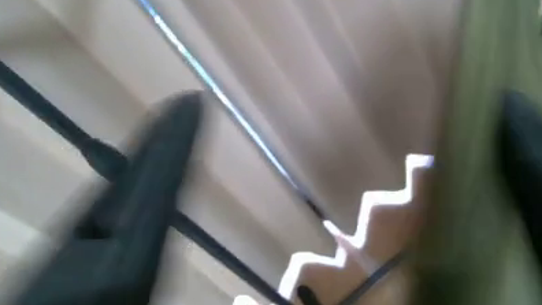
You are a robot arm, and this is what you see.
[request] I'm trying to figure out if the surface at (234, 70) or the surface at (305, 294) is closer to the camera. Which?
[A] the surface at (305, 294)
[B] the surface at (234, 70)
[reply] B
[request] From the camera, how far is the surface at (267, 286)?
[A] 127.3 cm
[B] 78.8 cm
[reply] B
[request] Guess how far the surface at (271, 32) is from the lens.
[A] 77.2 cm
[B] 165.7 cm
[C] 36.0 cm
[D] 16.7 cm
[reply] A
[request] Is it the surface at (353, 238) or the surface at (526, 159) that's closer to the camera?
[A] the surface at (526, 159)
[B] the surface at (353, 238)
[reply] A
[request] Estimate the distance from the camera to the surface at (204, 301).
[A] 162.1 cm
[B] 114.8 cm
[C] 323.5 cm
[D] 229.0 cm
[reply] B
